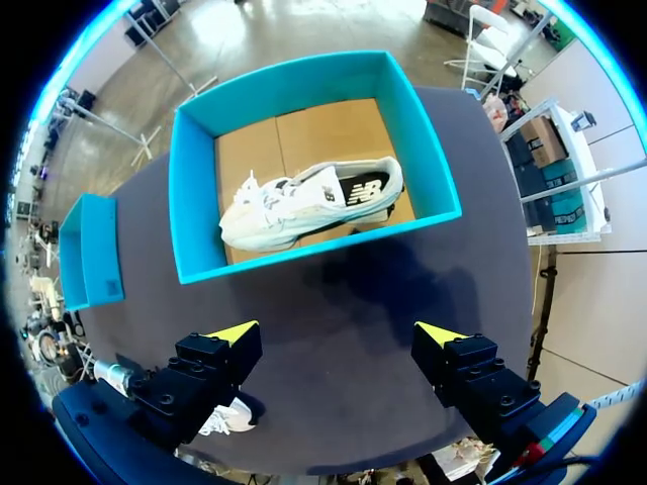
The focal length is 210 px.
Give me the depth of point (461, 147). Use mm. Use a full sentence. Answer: In camera coordinates, point (461, 147) has a depth of 371 millimeters.
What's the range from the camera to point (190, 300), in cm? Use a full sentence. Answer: Point (190, 300) appears at a camera distance of 36.0 centimeters.
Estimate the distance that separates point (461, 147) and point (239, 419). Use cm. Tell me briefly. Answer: Straight-line distance, point (461, 147) to point (239, 419): 74.5 centimeters.
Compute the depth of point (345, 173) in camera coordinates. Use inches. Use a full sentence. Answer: The distance from the camera to point (345, 173) is 11.9 inches.
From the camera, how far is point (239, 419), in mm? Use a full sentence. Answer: Point (239, 419) appears at a camera distance of 292 millimeters.
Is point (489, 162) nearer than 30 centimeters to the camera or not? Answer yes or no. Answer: No.
